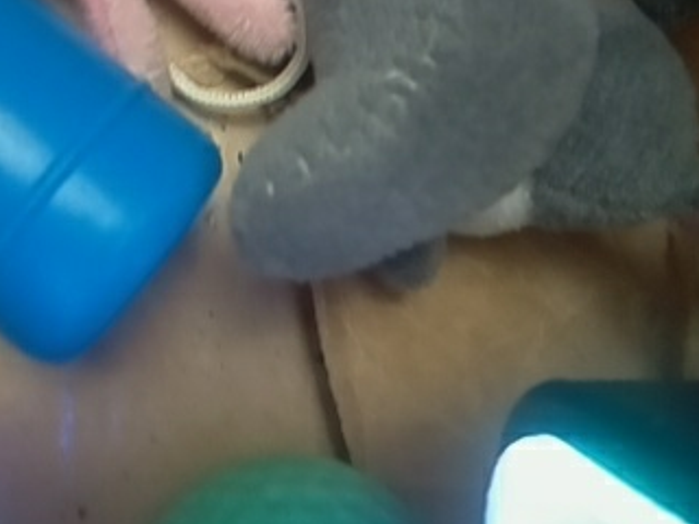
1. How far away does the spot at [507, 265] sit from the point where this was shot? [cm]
11.9 cm
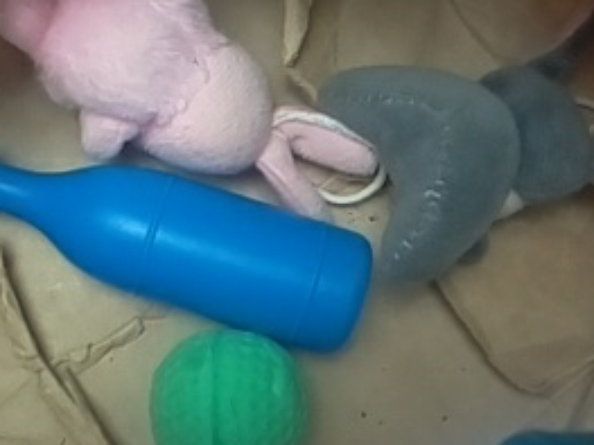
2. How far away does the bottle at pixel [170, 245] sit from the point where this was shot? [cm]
18.0 cm
